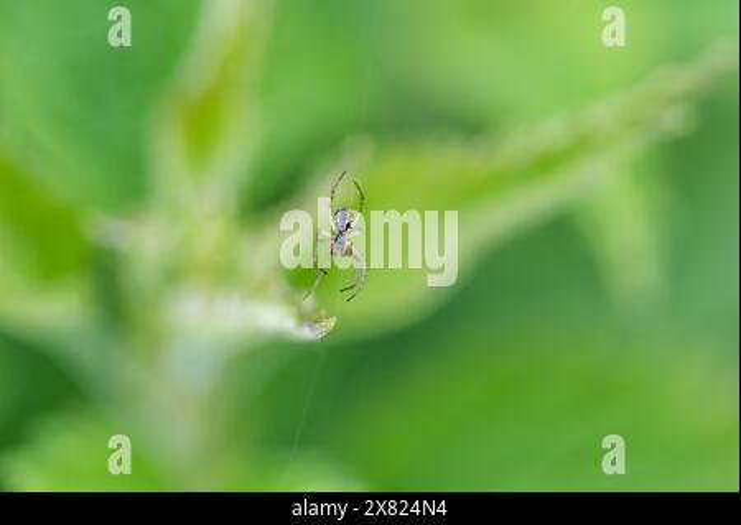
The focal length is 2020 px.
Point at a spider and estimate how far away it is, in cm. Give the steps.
Position in the image: (343, 241)
Edges: (344, 171), (348, 301)
Span in pixels = √((348 − 344)² + (301 − 171)²) = 130 px
Physical span ≈ 1.2 cm
Distance from the camera = focal length × physical span ÷ span in pixels = 2020 × 1.2 ÷ 130 = 18.6 cm
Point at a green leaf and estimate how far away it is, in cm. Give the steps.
Position in the image: (506, 180)
Edges: (298, 285), (736, 61)
Span in pixels = √((736 − 298)² + (285 − 61)²) = 492 px
Physical span ≈ 4.7 cm
Distance from the camera = focal length × physical span ÷ span in pixels = 2020 × 4.7 ÷ 492 = 19.3 cm
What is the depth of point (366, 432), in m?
0.25
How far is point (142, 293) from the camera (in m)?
0.21
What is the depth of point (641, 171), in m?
0.24
